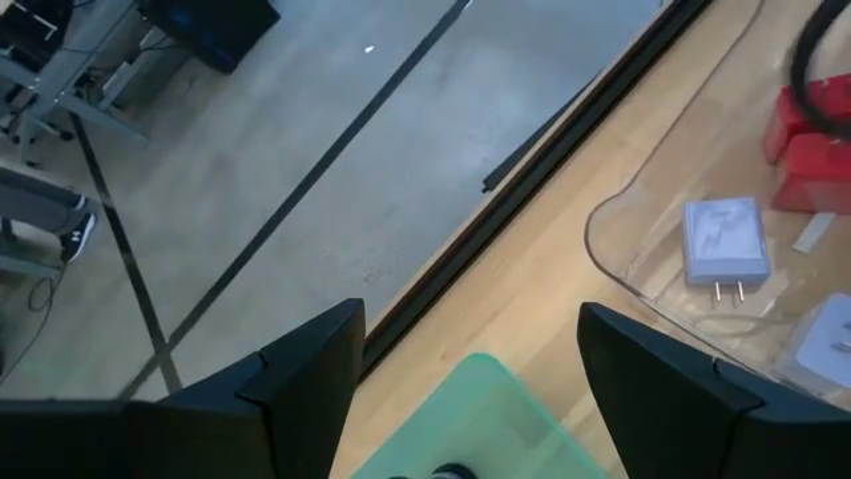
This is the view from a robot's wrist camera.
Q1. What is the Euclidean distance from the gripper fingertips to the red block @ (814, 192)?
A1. Around 295 millimetres.

